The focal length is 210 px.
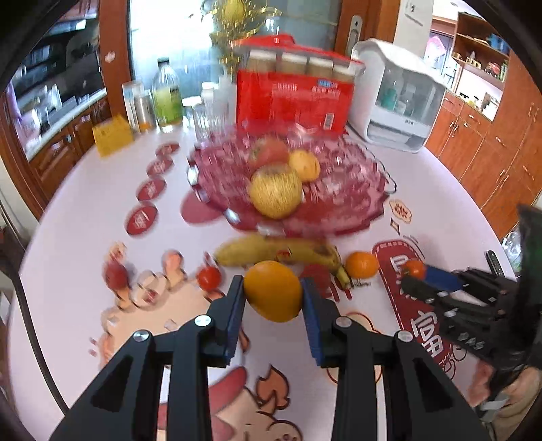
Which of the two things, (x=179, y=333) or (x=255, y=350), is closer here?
(x=179, y=333)

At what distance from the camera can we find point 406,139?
483 mm

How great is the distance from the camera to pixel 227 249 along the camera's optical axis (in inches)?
8.69

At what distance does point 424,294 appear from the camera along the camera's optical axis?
5.10 inches

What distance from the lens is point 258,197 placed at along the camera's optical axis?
9.81 inches

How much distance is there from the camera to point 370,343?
0.06 metres

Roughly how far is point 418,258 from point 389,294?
0.10 meters

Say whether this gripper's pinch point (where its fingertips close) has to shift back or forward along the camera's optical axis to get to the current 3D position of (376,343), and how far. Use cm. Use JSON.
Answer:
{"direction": "back", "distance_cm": 6.4}

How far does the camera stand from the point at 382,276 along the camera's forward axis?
243 millimetres

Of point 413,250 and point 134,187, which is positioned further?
point 134,187

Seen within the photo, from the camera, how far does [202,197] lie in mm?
206

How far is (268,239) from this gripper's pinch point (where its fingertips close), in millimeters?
98

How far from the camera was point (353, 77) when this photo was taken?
368mm

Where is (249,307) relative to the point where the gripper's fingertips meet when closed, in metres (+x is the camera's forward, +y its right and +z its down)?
(0.078, -0.021, 0.047)

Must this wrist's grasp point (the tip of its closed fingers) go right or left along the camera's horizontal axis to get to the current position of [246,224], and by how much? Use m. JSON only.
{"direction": "left", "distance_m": 0.021}

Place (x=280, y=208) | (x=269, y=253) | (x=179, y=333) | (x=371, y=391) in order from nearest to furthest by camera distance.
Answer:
(x=371, y=391)
(x=179, y=333)
(x=269, y=253)
(x=280, y=208)

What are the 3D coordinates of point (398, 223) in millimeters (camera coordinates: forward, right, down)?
(308, 220, -11)

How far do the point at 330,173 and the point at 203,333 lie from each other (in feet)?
1.06

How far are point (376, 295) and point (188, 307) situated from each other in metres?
0.22

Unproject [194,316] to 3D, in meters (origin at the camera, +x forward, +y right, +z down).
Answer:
(0.196, -0.079, 0.090)

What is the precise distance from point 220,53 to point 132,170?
1.325ft

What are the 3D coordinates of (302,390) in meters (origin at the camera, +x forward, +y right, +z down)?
(0.156, 0.032, 0.155)

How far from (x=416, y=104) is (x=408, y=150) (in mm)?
156

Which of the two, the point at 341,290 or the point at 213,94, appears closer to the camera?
the point at 341,290

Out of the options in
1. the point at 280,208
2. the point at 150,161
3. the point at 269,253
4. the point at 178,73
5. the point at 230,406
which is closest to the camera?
the point at 230,406

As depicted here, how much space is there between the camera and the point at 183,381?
0.05m

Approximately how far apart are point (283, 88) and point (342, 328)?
0.43 metres
